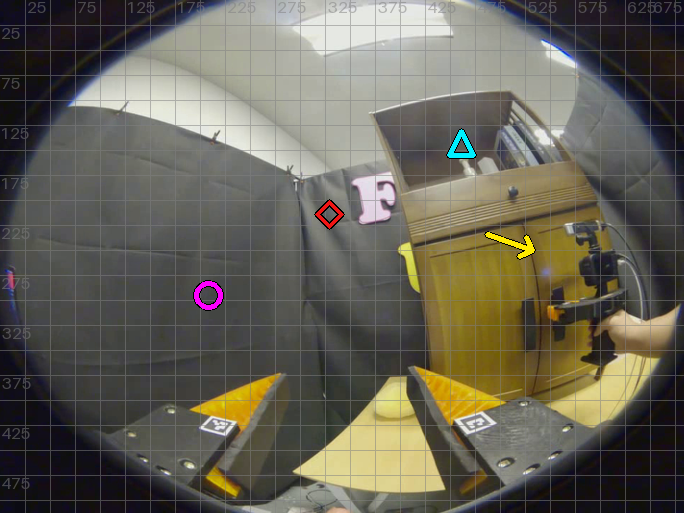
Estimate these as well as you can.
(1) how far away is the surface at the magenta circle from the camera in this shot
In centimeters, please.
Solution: 93
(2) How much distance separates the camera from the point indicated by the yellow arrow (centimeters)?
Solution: 44
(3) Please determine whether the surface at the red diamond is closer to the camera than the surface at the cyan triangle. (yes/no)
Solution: no
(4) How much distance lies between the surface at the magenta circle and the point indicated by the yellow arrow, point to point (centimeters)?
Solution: 124
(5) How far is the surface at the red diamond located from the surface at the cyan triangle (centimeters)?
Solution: 94
